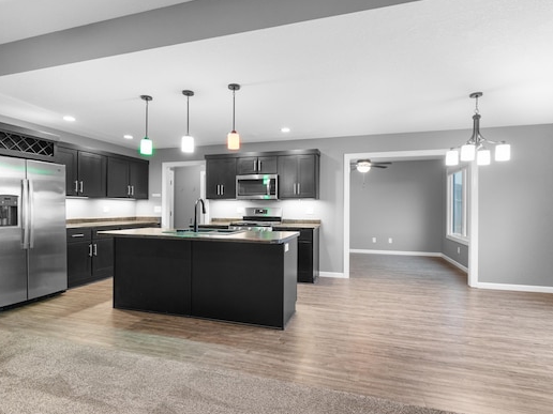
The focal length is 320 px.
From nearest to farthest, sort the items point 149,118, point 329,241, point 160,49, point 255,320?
point 160,49 < point 255,320 < point 149,118 < point 329,241

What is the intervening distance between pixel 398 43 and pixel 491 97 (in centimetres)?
185

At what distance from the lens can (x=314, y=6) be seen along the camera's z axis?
82.4 inches

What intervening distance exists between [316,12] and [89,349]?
3.10 m

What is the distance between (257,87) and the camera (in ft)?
10.8

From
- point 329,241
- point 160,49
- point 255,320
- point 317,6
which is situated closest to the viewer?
point 317,6

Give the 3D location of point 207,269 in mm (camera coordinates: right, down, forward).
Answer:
(-728, 655, 3331)

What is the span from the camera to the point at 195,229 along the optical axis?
138 inches

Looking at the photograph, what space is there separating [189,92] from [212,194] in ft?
8.85

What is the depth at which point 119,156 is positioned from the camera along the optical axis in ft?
19.6

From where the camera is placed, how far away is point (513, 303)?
13.3 ft

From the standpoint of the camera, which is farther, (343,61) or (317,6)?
(343,61)

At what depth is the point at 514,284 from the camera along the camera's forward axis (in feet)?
15.5

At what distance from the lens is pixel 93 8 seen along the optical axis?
238cm

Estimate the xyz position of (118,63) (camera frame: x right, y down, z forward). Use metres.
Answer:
(-1.35, -1.23, 2.75)

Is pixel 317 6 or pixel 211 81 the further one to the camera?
pixel 211 81

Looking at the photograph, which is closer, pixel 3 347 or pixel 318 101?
pixel 3 347

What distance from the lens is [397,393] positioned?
2047mm

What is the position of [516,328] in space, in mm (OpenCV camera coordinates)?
(2419, 1235, 3176)

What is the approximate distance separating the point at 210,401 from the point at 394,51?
2832 millimetres

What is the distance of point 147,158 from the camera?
674 centimetres

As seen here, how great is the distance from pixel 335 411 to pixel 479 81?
3.17m

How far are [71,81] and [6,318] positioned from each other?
8.50 feet
